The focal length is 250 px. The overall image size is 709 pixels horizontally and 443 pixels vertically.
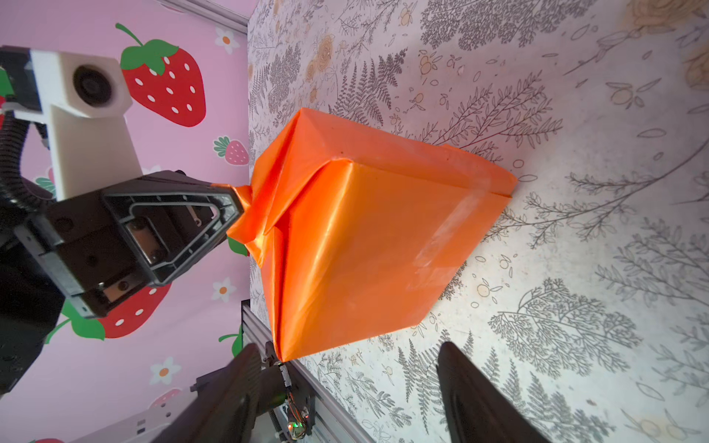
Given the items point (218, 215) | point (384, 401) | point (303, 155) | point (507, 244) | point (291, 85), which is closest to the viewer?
point (303, 155)

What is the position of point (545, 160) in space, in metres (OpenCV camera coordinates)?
(0.126, -0.033, 0.161)

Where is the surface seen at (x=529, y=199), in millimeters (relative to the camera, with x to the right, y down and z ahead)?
(121, -10, 168)

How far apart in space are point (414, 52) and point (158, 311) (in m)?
0.736

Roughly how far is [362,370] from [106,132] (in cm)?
32.4

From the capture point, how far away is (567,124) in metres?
0.152

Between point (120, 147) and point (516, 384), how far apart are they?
1.051 feet

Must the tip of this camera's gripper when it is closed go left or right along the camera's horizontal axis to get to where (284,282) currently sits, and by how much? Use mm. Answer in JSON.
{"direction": "left", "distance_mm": 35}

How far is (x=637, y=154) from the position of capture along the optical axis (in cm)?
13.0

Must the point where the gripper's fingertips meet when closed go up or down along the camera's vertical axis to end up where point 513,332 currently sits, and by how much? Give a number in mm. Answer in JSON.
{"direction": "down", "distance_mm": 28}

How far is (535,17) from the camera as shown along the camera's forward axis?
16.4 cm

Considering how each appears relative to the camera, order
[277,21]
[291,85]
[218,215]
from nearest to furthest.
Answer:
1. [218,215]
2. [291,85]
3. [277,21]

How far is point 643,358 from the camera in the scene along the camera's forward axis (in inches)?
5.11

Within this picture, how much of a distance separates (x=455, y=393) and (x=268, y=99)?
0.585 metres

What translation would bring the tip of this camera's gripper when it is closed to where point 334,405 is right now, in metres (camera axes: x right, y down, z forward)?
(-0.021, 0.204, 0.261)

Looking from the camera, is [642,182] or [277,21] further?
[277,21]

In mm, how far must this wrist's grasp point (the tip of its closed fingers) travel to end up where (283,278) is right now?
58

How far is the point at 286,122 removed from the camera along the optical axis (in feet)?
1.541

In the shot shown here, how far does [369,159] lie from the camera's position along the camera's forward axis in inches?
4.05

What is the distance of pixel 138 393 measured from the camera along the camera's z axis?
0.581 metres

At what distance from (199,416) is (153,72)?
2.505 feet

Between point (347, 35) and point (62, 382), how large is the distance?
817mm

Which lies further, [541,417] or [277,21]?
[277,21]

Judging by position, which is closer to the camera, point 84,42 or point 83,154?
point 83,154

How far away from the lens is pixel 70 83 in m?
0.136

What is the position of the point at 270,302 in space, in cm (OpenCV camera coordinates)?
(-4.6, 4.7, 14.3)

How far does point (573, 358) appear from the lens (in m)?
0.151
